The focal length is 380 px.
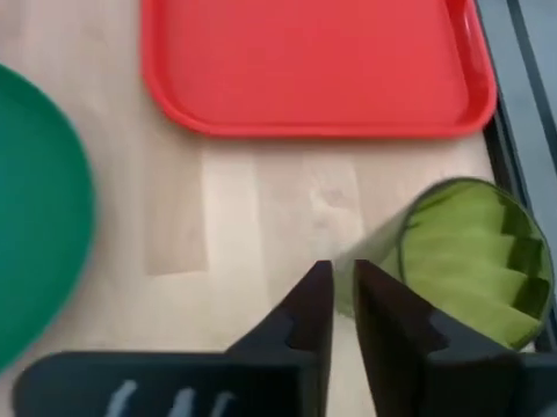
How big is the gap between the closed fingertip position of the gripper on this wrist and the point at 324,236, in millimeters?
217

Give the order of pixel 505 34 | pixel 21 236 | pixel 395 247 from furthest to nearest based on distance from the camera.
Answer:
1. pixel 505 34
2. pixel 21 236
3. pixel 395 247

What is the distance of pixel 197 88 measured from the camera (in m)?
0.338

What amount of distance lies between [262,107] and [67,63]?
0.544 ft

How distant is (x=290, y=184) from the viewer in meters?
0.331

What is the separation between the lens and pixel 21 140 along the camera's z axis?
29.0 centimetres

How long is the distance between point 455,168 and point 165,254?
0.285 metres

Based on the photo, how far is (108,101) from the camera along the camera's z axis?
0.323 meters

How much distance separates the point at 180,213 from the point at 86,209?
0.067 m

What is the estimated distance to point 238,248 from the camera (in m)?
0.309

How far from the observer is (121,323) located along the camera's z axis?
0.280 metres

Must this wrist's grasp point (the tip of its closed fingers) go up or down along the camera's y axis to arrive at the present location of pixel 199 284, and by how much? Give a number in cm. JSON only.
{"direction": "down", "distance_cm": 4.0}

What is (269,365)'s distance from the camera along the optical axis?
0.034 metres

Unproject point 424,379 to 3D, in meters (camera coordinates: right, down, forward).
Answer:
(0.022, 0.026, 0.056)

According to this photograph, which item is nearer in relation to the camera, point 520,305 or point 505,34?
point 520,305

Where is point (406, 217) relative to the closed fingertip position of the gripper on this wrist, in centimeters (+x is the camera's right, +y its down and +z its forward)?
(4.6, -1.4, 7.5)

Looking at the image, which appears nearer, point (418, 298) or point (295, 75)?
point (418, 298)

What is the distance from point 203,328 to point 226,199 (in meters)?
0.104

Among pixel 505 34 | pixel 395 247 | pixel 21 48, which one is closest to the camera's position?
pixel 395 247

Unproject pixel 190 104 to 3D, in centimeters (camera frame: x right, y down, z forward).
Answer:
(-7.5, -9.0, 33.2)

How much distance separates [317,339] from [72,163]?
0.907ft

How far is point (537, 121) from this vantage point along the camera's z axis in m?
1.473

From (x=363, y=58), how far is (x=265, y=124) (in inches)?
5.23

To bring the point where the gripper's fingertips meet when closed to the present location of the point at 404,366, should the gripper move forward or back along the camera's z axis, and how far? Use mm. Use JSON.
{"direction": "back", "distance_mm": 44}

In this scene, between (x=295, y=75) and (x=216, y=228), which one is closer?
(x=216, y=228)

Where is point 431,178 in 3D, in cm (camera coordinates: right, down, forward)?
(15.0, -2.9, 35.8)

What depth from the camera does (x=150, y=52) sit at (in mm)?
318
